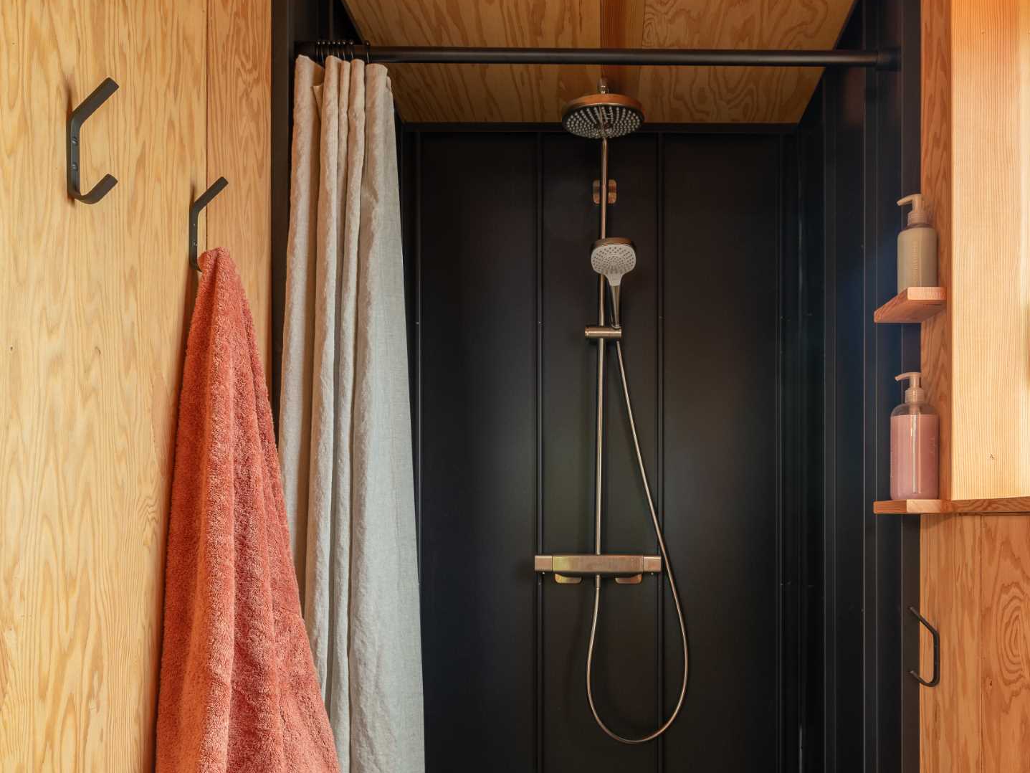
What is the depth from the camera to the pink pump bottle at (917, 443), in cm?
144.4
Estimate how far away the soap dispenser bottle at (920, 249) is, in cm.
142.4
